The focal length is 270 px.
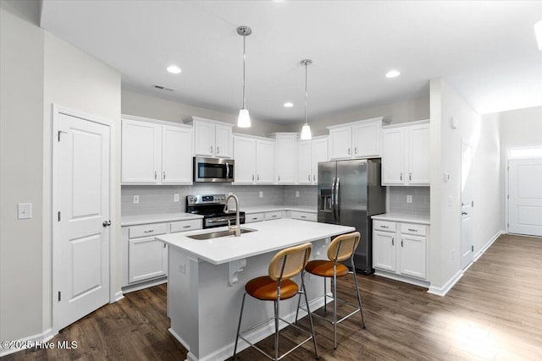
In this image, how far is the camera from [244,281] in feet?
7.87

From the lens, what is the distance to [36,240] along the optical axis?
2404mm

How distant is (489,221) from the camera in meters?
6.07

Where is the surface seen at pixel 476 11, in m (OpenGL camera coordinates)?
(1.57, 1.29, -2.09)

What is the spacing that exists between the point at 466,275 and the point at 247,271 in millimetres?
3741

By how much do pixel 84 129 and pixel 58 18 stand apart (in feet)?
3.32

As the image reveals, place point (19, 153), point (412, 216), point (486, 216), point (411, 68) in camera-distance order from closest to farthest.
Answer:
point (19, 153), point (411, 68), point (412, 216), point (486, 216)

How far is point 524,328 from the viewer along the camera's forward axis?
8.82ft

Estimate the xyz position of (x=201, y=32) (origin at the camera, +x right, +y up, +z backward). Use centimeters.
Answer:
(-62, 131, -242)

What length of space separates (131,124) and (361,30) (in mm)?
3030

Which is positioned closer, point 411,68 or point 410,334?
point 410,334

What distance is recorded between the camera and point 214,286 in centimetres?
217

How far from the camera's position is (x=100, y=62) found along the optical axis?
302 centimetres

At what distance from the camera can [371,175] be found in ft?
13.9

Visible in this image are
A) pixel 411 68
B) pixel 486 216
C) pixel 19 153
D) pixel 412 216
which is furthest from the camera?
pixel 486 216

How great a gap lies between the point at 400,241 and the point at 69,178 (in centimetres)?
412

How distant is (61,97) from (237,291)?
2446mm

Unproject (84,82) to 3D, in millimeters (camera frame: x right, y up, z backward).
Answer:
(-1934, 1018, -2844)

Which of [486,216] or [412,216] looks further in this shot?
[486,216]

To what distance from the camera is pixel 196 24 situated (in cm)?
229

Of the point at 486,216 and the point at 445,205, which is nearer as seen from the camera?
the point at 445,205

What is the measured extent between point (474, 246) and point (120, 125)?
607cm

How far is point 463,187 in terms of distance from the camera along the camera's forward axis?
14.0 feet
